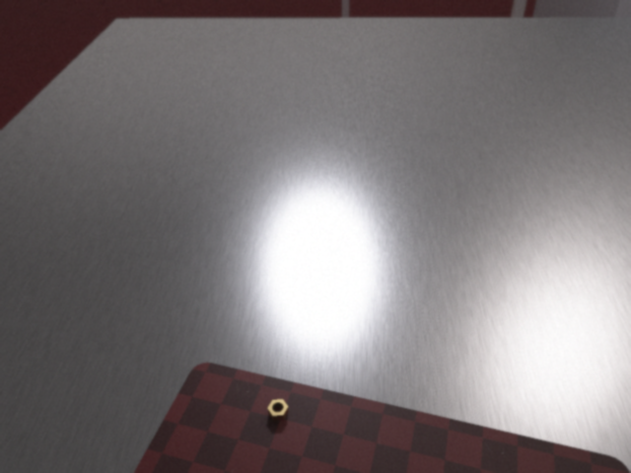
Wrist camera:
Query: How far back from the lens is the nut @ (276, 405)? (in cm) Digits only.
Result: 40.7
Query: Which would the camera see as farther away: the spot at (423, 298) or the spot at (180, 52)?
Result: spot at (180, 52)
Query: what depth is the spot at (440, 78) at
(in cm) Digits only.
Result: 85.9
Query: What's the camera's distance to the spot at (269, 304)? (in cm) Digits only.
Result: 49.2
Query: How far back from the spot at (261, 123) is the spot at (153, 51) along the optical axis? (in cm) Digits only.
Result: 21.7
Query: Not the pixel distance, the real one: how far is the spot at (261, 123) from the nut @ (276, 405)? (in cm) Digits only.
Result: 45.1
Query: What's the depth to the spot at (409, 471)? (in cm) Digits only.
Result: 36.9
